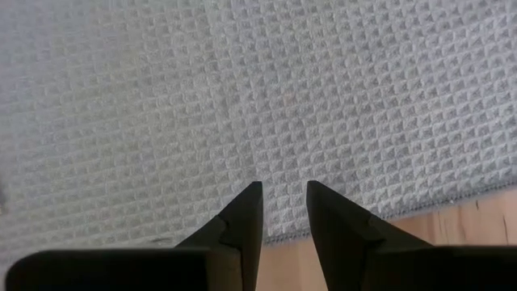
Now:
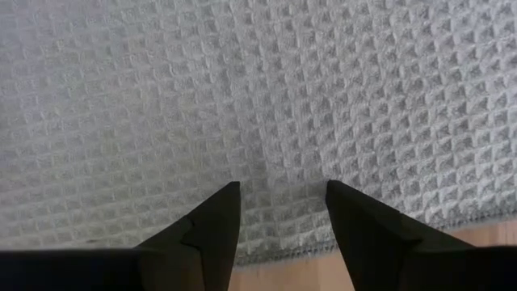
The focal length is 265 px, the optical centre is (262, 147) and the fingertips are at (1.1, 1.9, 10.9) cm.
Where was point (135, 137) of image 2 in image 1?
[154, 149]
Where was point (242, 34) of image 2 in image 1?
[237, 72]
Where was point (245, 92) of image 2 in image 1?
[239, 115]
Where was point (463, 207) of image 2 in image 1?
[406, 200]
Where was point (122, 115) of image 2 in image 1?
[144, 132]
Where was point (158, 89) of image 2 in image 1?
[173, 112]
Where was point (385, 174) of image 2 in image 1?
[348, 175]
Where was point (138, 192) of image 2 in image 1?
[155, 192]
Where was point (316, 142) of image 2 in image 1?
[293, 152]
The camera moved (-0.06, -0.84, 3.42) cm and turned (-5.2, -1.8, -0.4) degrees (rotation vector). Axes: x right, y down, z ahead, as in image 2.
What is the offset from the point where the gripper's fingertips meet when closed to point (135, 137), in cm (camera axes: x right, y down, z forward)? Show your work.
Match in image 1: (154, 149)
Lens distortion: small
Corrected for the turn = (154, 149) rotated by (5.2, 1.8, 0.4) degrees = (163, 124)
Shift in x = 163 − 135 = 28 px
Pixels from centre = 163 − 262 = -99 px
Depth = (focal length × move right − pixels from centre × move ahead) ÷ shift = (265 × (-0.06) − (-99) × 3.42) ÷ 28 = (-15.9 − (-338.58)) ÷ 28 = 322.68 ÷ 28 = 11.5 cm
Right of the camera = (x − centre x) × depth ÷ focal length = (135 − 262) × 11.5 ÷ 265 = -5.5 cm
Down from the camera = (y − centre y) × depth ÷ focal length = (137 − 147) × 11.5 ÷ 265 = -0.4 cm
Offset = (right, down, depth) − fingertips = (-5.5, -0.4, 11.5) − (1.1, 1.9, 10.9) = (-6.6, -2.3, 0.6) cm
Would the fingertips close on that exact spot? no
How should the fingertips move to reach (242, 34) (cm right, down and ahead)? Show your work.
Match in image 1: (237, 72)
Lens distortion: small
Corrected for the turn = (237, 72) rotated by (5.2, 1.8, 0.4) degrees = (245, 45)
Shift in y = 45 − 34 = 11 px
Pixels from centre = 45 − 147 = -102 px
Depth = (focal length × move down − pixels from centre × move ahead) ÷ shift = (265 × (-0.84) − (-102) × 3.42) ÷ 11 = (-222.6 − (-348.84)) ÷ 11 = 126.24 ÷ 11 = 11.5 cm
Right of the camera = (x − centre x) × depth ÷ focal length = (242 − 262) × 11.5 ÷ 265 = -0.9 cm
Down from the camera = (y − centre y) × depth ÷ focal length = (34 − 147) × 11.5 ÷ 265 = -4.9 cm
Offset = (right, down, depth) − fingertips = (-0.9, -4.9, 11.5) − (1.1, 1.9, 10.9) = (-2.0, -6.8, 0.6) cm
Would the fingertips close on that exact spot? no
